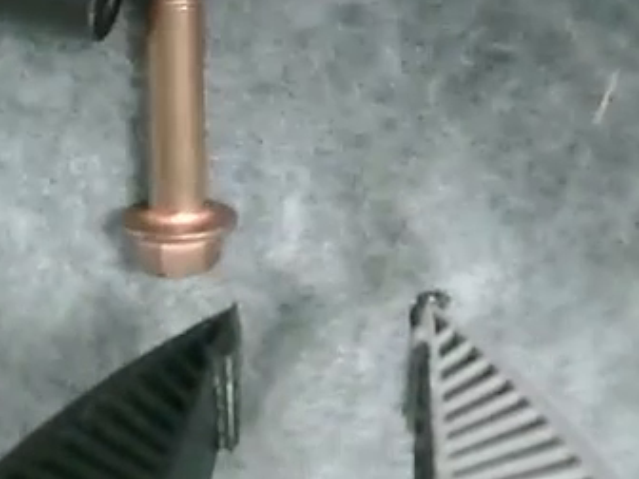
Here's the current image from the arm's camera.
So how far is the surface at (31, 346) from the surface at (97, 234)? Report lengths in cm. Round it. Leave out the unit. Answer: 3
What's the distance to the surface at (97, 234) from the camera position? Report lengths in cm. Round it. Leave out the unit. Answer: 16
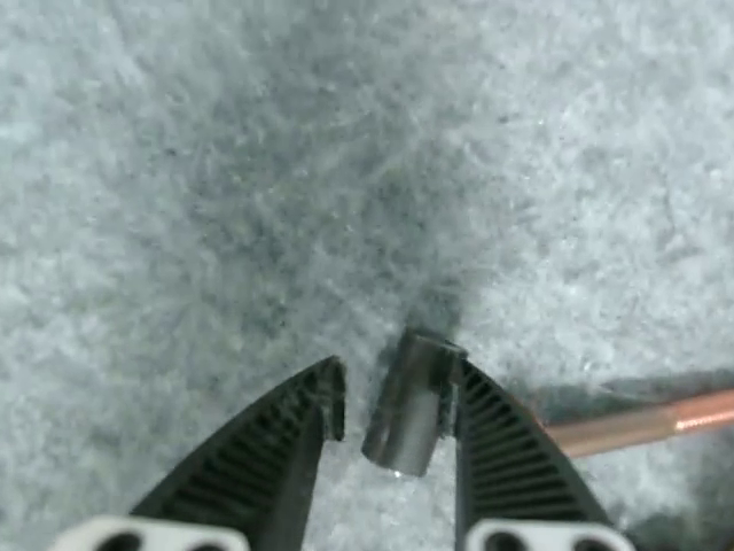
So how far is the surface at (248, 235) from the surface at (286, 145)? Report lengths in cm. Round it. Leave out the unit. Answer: 3
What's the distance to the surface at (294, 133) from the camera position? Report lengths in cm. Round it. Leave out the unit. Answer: 14
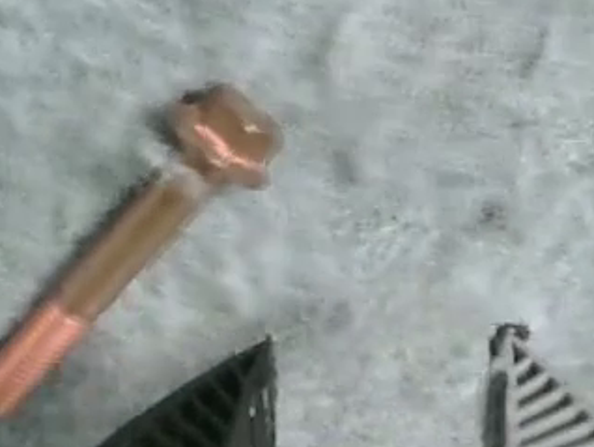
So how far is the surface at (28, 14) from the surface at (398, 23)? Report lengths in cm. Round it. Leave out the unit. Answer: 6
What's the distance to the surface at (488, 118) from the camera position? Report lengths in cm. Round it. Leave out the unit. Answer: 16
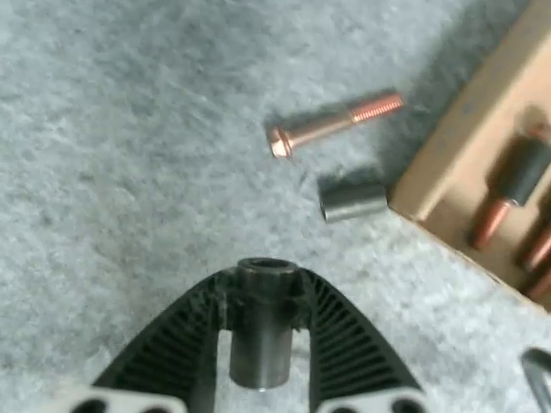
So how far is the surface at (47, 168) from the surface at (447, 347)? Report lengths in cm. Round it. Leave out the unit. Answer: 25
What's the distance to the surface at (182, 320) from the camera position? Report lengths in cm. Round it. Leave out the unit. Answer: 9
